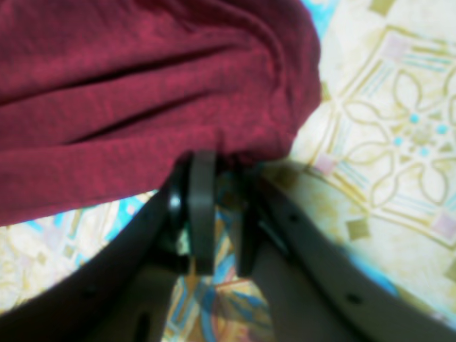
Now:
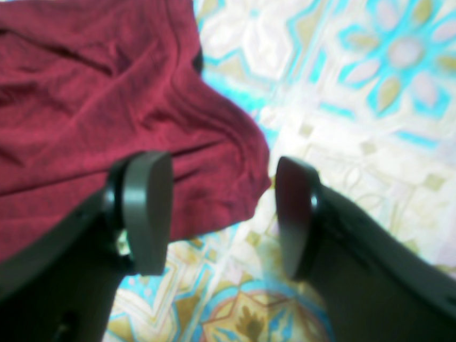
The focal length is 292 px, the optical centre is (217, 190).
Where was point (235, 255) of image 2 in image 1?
hidden
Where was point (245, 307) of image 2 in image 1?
hidden
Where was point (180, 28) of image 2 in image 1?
out of view
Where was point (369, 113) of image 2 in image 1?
out of view
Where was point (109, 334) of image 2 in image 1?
hidden
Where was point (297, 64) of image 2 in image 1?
out of view
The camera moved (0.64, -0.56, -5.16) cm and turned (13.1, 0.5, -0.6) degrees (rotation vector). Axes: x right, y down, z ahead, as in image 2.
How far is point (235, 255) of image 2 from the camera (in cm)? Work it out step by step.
Match in image 1: hidden, so can't triangulate
Depth ≈ 17.0 cm
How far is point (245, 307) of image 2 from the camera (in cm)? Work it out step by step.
Match in image 1: hidden, so can't triangulate
Depth ≈ 16.4 cm
